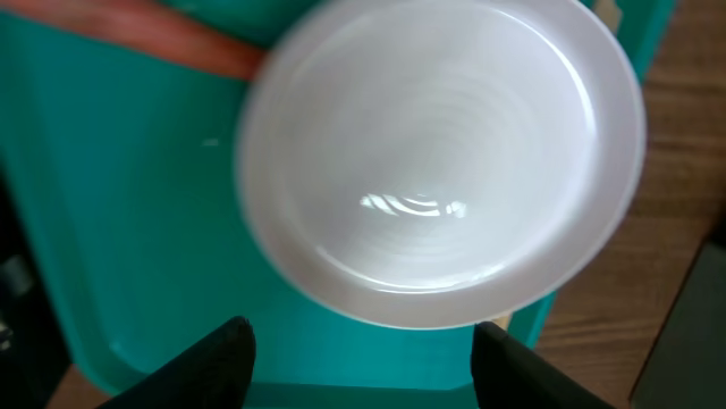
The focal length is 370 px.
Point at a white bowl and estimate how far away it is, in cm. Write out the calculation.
Location: (442, 142)
Edge pixels: (237, 164), (640, 164)
Span in pixels = 640 − 237 = 403 px
True span ≈ 20.2 cm
Distance = focal length × true span / span in pixels = 370 × 20.2 / 403 = 18.5 cm
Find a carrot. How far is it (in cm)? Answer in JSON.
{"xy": [137, 24], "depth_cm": 14.7}
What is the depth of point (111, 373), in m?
0.255
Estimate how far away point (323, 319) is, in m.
0.248
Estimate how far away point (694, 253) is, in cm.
22.8
